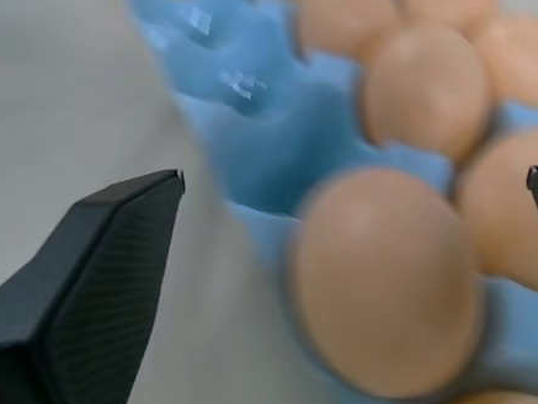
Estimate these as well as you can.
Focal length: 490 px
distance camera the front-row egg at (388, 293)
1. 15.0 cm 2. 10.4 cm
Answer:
2.
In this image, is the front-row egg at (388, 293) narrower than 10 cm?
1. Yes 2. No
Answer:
1.
